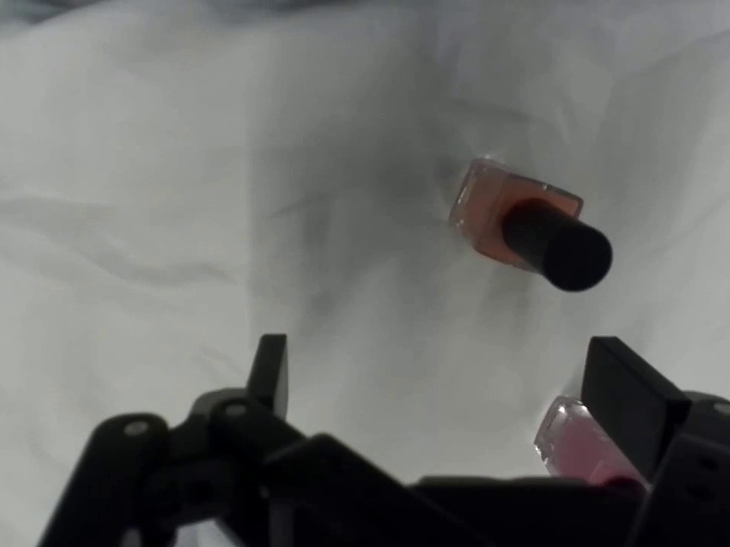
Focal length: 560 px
- Quick one: depth of the spot at x=328, y=37?
A. 10.0 centimetres
B. 19.6 centimetres
- B. 19.6 centimetres
- In this image, is the spot at x=540, y=254 over 34 centimetres away from the camera?
A. No
B. Yes
- A. No
- The spot at x=135, y=267 is less than 9 centimetres from camera, true?
A. No
B. Yes
- A. No
- Depth reading at the spot at x=168, y=346?
A. 46.7 centimetres
B. 22.9 centimetres
- B. 22.9 centimetres
- Report the depth value at the spot at x=269, y=145.
A. 11.0 centimetres
B. 20.6 centimetres
C. 38.6 centimetres
- B. 20.6 centimetres
- Along the viewing direction, how far away is the spot at x=11, y=175?
A. 20.4 centimetres
B. 43.7 centimetres
- A. 20.4 centimetres
- What's the 3D distance the spot at x=446, y=334 to the spot at x=168, y=346?
A. 11.6 centimetres
B. 6.4 centimetres
- A. 11.6 centimetres
